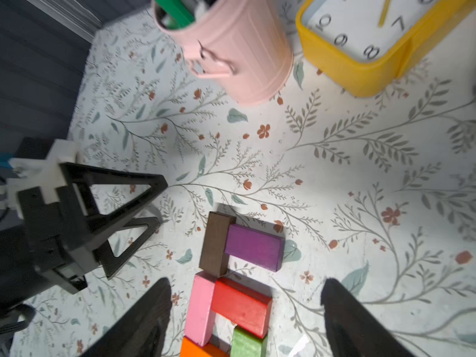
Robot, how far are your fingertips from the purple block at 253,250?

The fingertips are 107 millimetres from the purple block at 253,250.

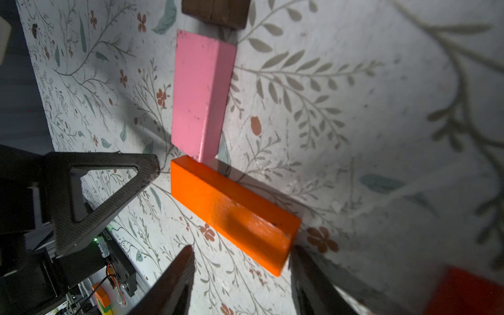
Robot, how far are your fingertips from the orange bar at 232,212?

The fingertips are 23 millimetres from the orange bar at 232,212.

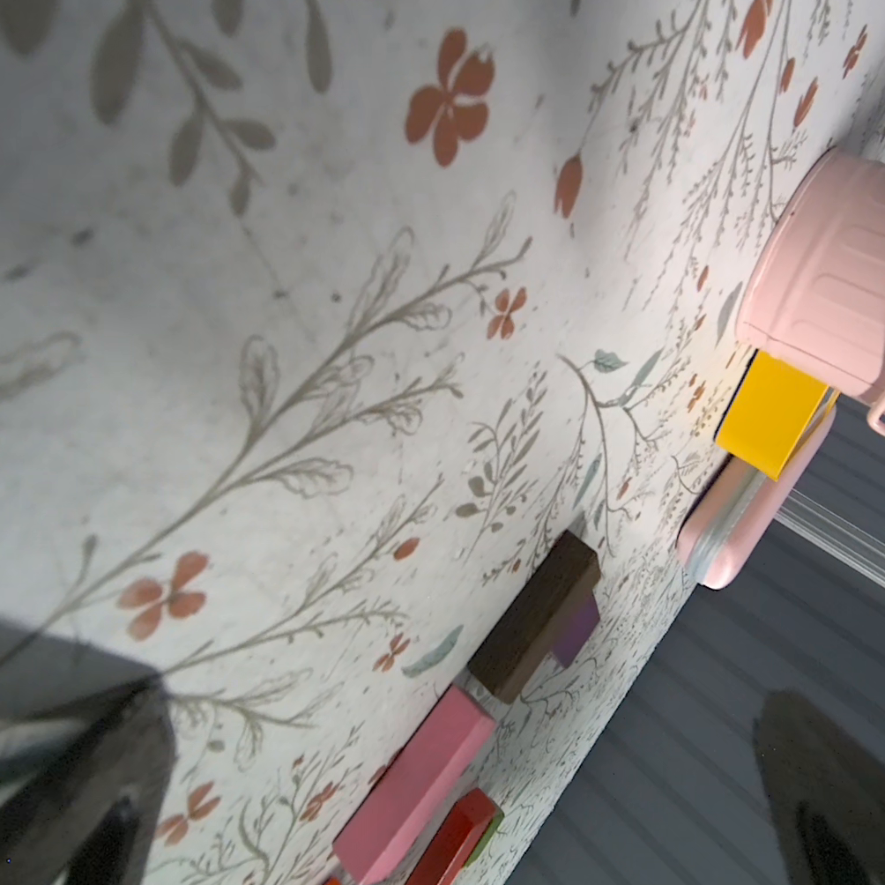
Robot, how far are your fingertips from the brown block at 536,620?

The fingertips are 124 millimetres from the brown block at 536,620.

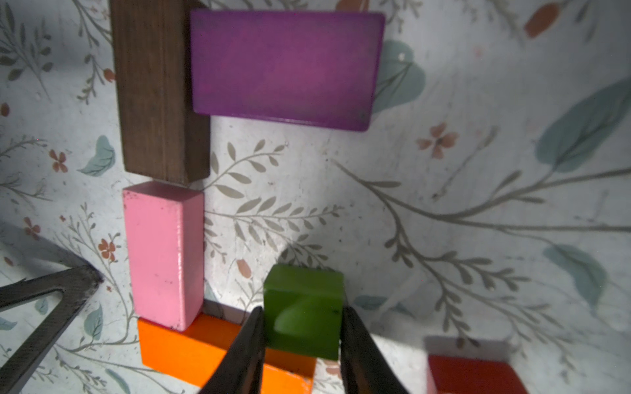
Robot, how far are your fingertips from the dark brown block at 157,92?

The fingertips are 100 millimetres from the dark brown block at 157,92.

